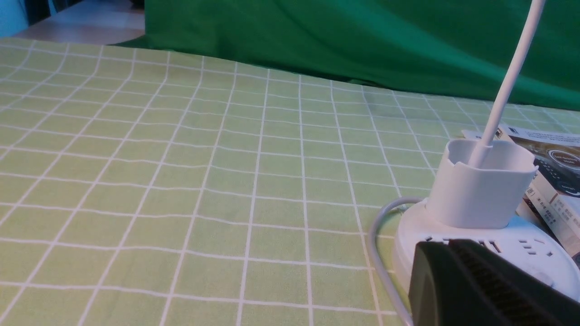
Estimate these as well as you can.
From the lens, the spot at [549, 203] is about 36.9 cm away.
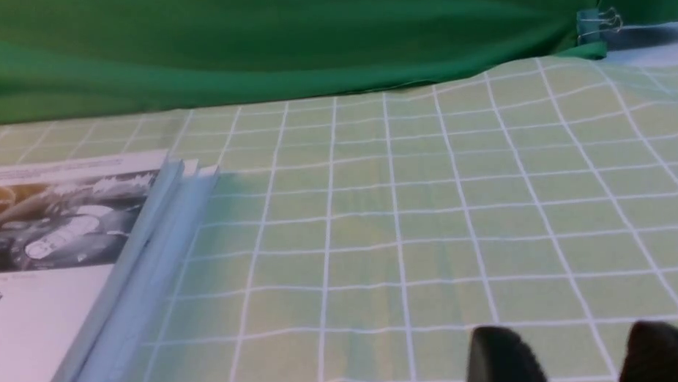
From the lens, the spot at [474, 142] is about 50.8 cm away.
